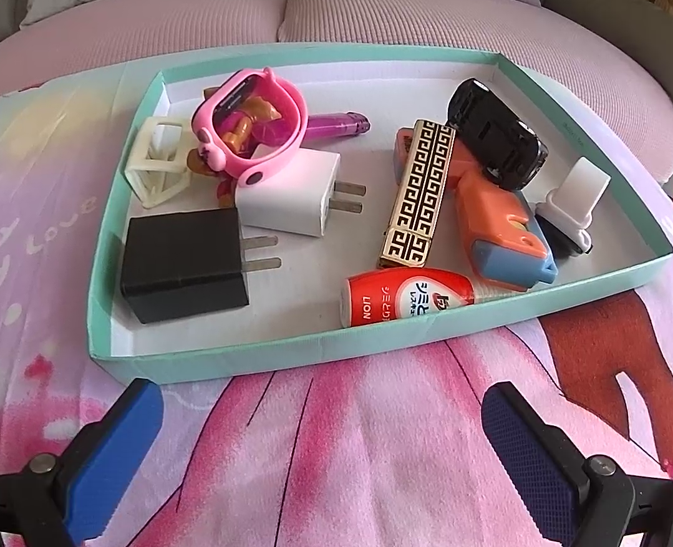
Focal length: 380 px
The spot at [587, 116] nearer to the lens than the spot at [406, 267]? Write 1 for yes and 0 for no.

0

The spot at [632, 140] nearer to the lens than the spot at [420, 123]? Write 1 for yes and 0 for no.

0

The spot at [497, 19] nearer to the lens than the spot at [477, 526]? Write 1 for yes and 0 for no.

0

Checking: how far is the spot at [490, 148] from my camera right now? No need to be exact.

~0.18 m

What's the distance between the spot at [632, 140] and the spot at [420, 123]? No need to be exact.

~0.59 m

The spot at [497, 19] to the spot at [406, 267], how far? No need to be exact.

~0.57 m

